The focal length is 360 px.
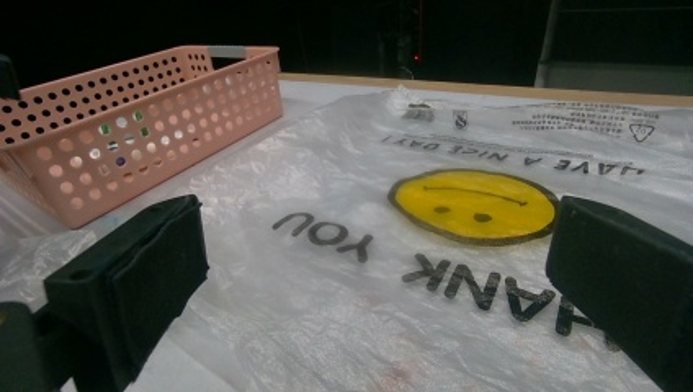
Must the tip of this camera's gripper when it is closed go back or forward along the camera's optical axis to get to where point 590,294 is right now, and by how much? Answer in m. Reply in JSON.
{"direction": "back", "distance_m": 0.040}

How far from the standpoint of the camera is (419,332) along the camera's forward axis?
0.17 meters

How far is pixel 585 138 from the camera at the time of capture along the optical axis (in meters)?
0.31

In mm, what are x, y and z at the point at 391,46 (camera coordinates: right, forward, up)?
(234, 1827, 770)

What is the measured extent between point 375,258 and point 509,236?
0.277 ft

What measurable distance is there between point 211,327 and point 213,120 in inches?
9.79

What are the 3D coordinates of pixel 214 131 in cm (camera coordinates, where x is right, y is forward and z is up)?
(-13.9, 37.8, 6.8)

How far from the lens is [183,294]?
76 mm

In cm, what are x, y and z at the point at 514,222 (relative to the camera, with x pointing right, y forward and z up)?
(10.9, 23.0, -1.8)

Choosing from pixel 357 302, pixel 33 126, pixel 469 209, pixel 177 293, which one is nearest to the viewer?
pixel 177 293

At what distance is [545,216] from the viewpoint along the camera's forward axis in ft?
0.76

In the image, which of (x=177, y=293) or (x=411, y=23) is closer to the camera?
(x=177, y=293)

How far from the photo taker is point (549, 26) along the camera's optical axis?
1.39m

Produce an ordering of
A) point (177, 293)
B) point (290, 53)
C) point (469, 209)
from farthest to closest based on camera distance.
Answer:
point (290, 53), point (469, 209), point (177, 293)

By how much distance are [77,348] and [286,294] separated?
150mm

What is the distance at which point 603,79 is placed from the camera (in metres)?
1.39

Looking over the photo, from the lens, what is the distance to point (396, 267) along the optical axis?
0.21 meters

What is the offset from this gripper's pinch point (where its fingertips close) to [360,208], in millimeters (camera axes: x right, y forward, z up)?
(2, 153, -3)

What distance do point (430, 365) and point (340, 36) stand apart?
147.9 cm

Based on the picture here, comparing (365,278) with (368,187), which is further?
(368,187)

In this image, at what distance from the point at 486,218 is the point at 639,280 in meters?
0.18

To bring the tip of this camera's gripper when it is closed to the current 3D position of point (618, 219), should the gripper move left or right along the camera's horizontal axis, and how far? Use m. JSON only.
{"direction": "right", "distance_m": 0.043}

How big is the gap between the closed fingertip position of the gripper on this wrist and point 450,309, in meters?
0.10

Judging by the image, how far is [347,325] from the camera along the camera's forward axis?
0.18 m

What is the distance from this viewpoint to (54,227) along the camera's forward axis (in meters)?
0.30

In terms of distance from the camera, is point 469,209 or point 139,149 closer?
point 469,209

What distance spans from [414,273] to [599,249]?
139 mm
